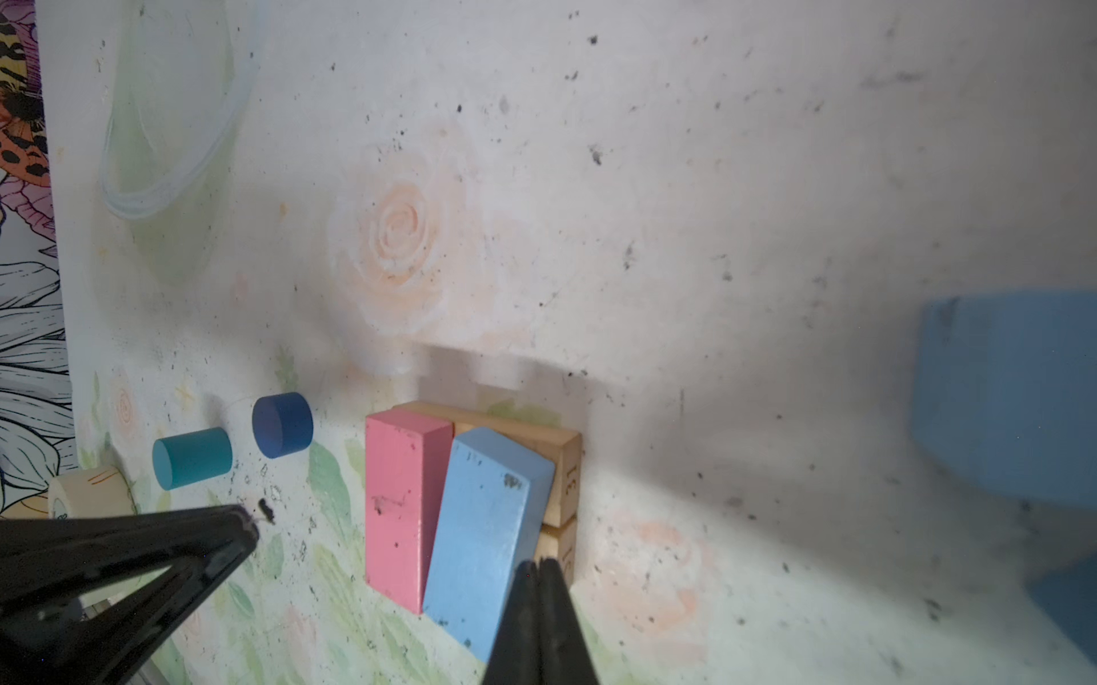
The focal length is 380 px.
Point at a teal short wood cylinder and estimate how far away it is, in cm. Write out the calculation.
Pixel: (192, 458)
Opposite edges: (185, 434), (199, 481)
Apparent span = √((199 - 185)² + (481 - 434)²) = 49 px
True span ≈ 2.9 cm
Distance from the camera = focal length × true span / apparent span = 380 × 2.9 / 49 = 22.5 cm
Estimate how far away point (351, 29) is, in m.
0.16
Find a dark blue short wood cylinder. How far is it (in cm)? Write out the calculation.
Pixel: (279, 415)
Opposite edges: (253, 430), (312, 420)
Apparent span = √((312 - 253)² + (430 - 420)²) = 60 px
True span ≈ 3.1 cm
Distance from the camera = focal length × true span / apparent span = 380 × 3.1 / 60 = 19.6 cm
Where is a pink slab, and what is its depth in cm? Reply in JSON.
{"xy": [409, 440], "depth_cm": 12.4}
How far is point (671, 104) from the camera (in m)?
0.10
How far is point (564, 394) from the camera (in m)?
0.13
